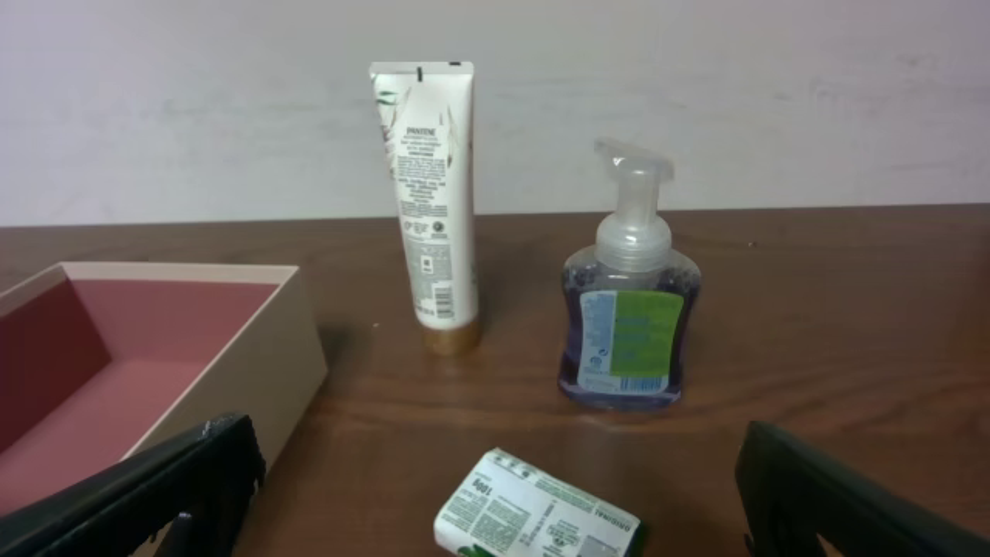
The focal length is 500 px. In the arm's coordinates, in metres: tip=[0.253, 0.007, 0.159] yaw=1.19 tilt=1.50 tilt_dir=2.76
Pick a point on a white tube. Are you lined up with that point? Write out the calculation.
White tube: at (429, 192)
Where the gripper would land if it went straight down: below the image
Error right in the image ≈ -0.043 m
Error up in the image ≈ 0.251 m
Image right, in the arm's axes = (cos(yaw), sin(yaw)) = (cos(1.19), sin(1.19)) = (0.372, 0.928)
Image up, in the arm's axes = (-sin(yaw), cos(yaw)) = (-0.928, 0.372)
Move = error right × image right + error up × image up = -0.043 × (0.372, 0.928) + 0.251 × (-0.928, 0.372) = (-0.249, 0.053) m
New position = tip + move = (0.253, 0.007) + (-0.249, 0.053) = (0.004, 0.060) m
Length of the move = √((-0.249)² + 0.053²) = 0.255 m
Lined up (within 0.02 m)? 0.255 ≥ 0.02, so no
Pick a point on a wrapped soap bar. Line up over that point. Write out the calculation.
Wrapped soap bar: at (540, 511)
Where the gripper would land if it went straight down: below the image
Error right in the image ≈ 0.011 m
Error up in the image ≈ 0.091 m
Image right, in the arm's axes = (cos(yaw), sin(yaw)) = (cos(1.19), sin(1.19)) = (0.372, 0.928)
Image up, in the arm's axes = (-sin(yaw), cos(yaw)) = (-0.928, 0.372)
Move = error right × image right + error up × image up = 0.011 × (0.372, 0.928) + 0.091 × (-0.928, 0.372) = (-0.080, 0.044) m
New position = tip + move = (0.253, 0.007) + (-0.080, 0.044) = (0.173, 0.051) m
Length of the move = √((-0.080)² + 0.044²) = 0.091 m
Already lined up (within 0.02 m)? 0.091 ≥ 0.02, so no
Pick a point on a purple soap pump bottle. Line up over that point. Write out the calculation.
Purple soap pump bottle: at (622, 316)
Where the gripper would land if it went straight down: below the image
Error right in the image ≈ 0.068 m
Error up in the image ≈ 0.178 m
Image right, in the arm's axes = (cos(yaw), sin(yaw)) = (cos(1.19), sin(1.19)) = (0.372, 0.928)
Image up, in the arm's axes = (-sin(yaw), cos(yaw)) = (-0.928, 0.372)
Move = error right × image right + error up × image up = 0.068 × (0.372, 0.928) + 0.178 × (-0.928, 0.372) = (-0.140, 0.129) m
New position = tip + move = (0.253, 0.007) + (-0.140, 0.129) = (0.113, 0.136) m
Length of the move = √((-0.140)² + 0.129²) = 0.190 m
Already lined up (within 0.02 m)? 0.190 ≥ 0.02, so no
